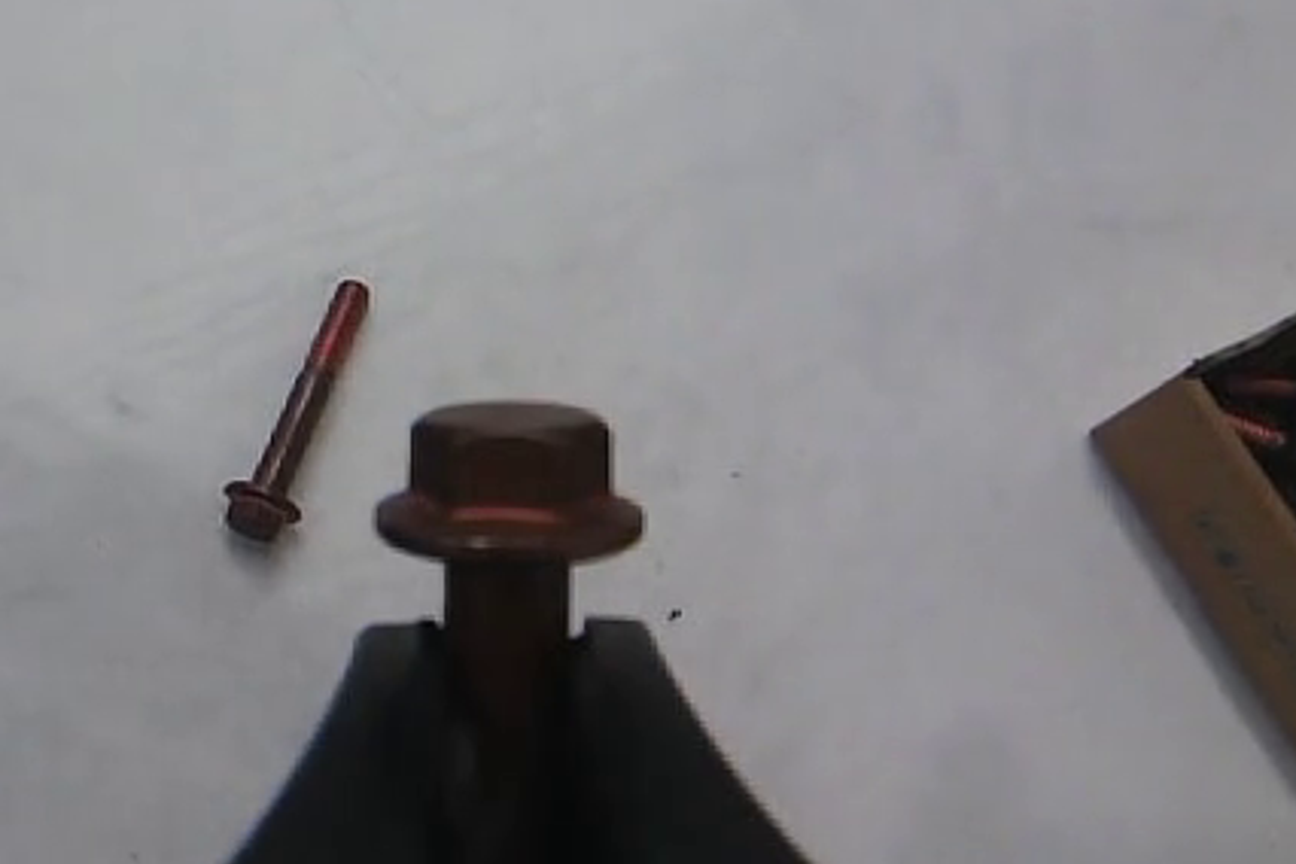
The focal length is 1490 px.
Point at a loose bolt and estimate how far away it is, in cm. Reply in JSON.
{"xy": [302, 406], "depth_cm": 39.0}
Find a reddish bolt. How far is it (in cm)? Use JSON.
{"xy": [509, 491], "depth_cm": 9.9}
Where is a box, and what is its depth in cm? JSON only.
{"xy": [1285, 555], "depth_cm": 37.2}
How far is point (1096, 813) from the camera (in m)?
0.384
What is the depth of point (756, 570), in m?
0.396
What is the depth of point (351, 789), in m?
0.084
